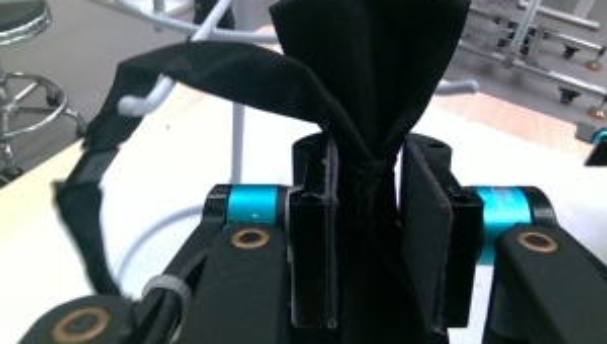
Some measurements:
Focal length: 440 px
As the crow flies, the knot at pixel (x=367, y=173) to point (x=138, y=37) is 199 cm.
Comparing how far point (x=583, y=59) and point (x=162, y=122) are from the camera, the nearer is point (x=162, y=122).
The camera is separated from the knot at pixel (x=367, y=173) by 9 cm.
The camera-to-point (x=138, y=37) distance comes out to 186 cm.
